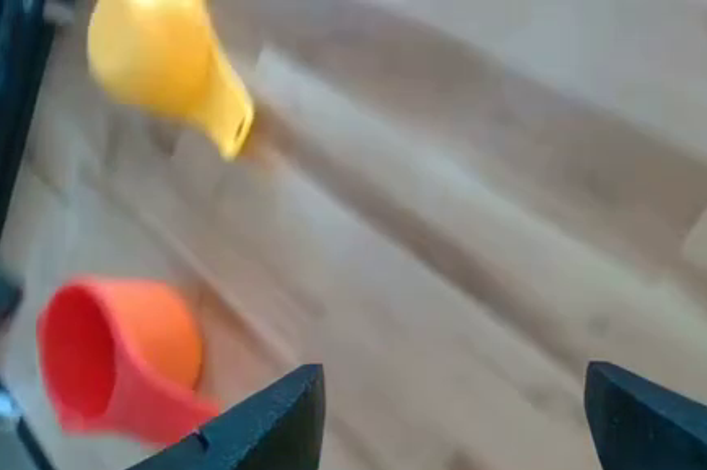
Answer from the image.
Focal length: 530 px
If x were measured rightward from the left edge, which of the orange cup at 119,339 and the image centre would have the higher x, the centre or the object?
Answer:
the centre
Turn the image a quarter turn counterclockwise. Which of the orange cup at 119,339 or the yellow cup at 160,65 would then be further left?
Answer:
the yellow cup
